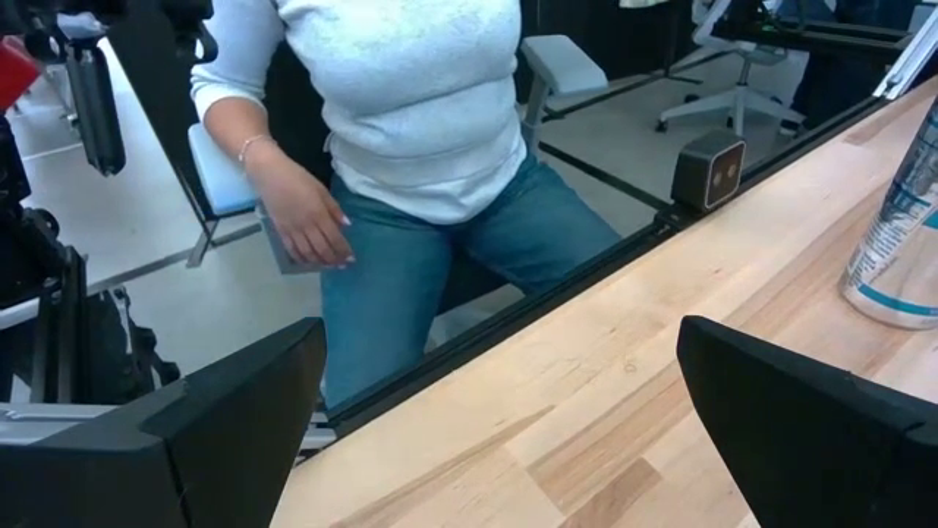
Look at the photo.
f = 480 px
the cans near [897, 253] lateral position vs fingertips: right by 22 centimeters
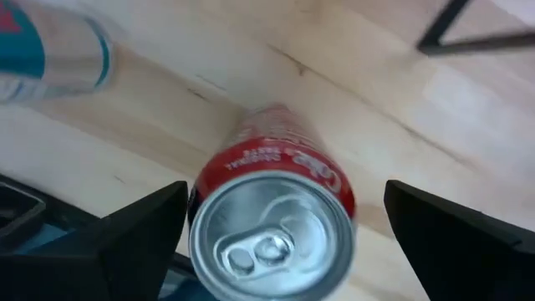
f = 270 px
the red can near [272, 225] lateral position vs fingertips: left by 1 centimeter
